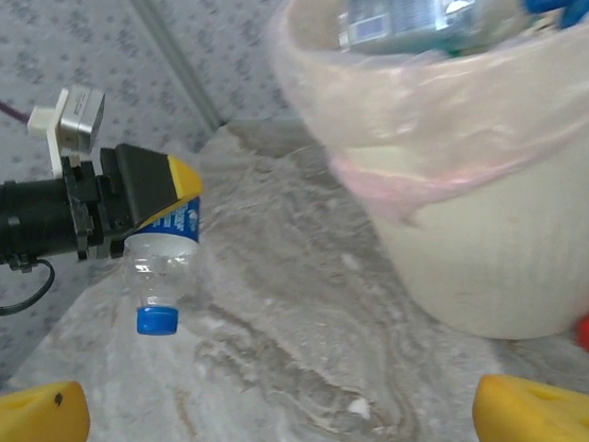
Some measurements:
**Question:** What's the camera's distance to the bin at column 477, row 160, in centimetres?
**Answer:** 21.2cm

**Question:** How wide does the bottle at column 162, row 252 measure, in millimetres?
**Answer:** 56mm

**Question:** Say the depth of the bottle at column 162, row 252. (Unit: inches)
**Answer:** 12.2in

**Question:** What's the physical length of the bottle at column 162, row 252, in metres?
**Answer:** 0.086m

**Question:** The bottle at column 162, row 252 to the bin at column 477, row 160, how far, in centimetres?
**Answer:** 21.7cm

